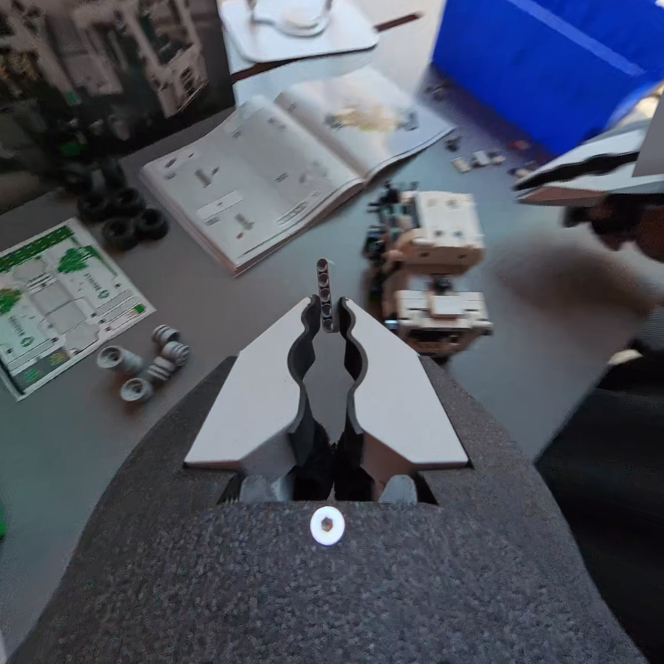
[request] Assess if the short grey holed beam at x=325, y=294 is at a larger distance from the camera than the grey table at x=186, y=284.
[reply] no
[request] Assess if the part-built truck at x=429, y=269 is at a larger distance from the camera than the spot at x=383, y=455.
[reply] yes
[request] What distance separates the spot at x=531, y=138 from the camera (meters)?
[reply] approximately 0.411 meters
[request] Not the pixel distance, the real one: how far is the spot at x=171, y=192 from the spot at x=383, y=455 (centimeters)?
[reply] approximately 35.6 centimeters
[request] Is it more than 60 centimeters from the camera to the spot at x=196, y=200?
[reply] no
